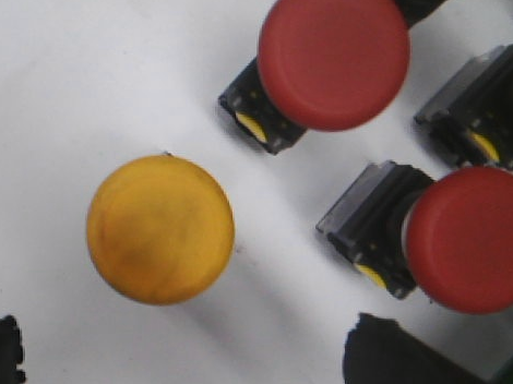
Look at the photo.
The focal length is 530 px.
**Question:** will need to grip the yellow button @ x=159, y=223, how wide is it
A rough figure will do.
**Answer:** 4 centimetres, roughly.

